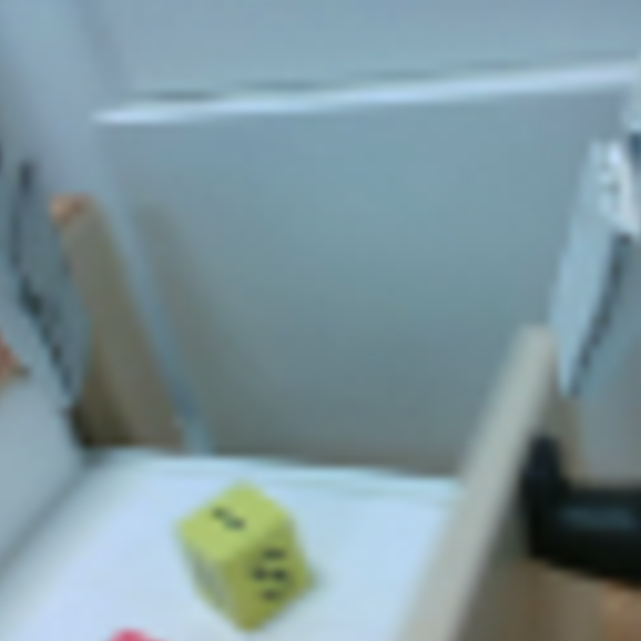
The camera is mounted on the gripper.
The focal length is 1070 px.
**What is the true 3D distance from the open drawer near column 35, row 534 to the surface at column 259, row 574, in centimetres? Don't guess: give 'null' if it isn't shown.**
It's about 13 centimeters.

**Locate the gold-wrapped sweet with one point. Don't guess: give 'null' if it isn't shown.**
null

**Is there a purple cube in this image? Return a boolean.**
false

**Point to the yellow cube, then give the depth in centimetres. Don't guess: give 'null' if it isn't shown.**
column 249, row 554, 39 centimeters

